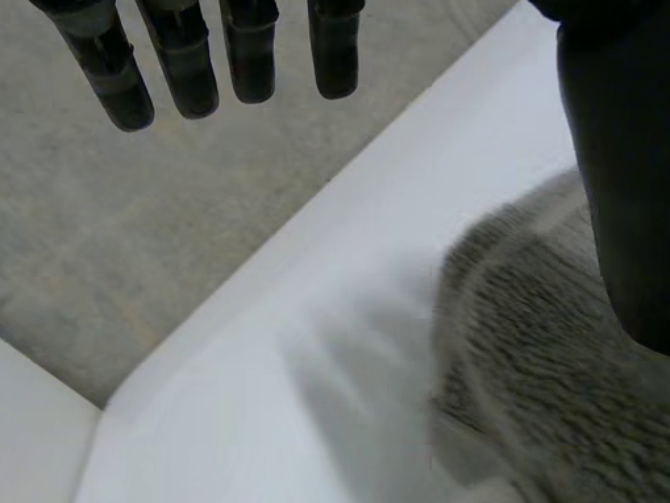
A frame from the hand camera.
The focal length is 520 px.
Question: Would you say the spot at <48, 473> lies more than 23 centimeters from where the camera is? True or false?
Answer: True.

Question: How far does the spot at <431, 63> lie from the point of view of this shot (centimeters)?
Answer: 56.1 centimeters.

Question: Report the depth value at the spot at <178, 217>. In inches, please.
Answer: 20.8 inches.

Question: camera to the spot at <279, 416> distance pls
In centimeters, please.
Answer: 27.3 centimeters.

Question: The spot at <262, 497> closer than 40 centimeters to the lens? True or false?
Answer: True.

